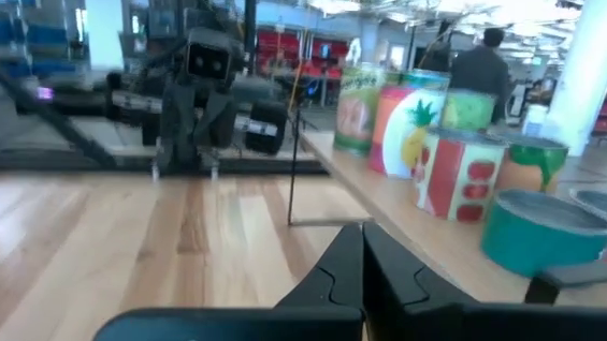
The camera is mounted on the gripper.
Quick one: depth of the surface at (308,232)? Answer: Maybe 52.5 centimeters.
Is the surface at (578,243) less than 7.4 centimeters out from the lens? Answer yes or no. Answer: no
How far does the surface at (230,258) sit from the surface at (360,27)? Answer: Roughly 467.6 centimeters in a straight line.
